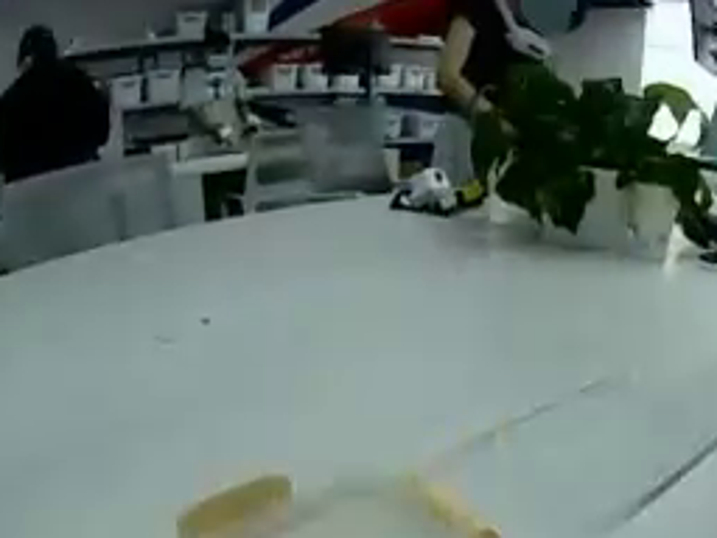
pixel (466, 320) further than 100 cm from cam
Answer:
no
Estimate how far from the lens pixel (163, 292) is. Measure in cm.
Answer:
74 cm
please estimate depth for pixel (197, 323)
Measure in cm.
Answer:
61 cm
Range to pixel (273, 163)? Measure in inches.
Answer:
94 in
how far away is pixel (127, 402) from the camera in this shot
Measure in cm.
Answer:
44 cm
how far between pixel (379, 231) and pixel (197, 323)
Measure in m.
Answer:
0.48 m
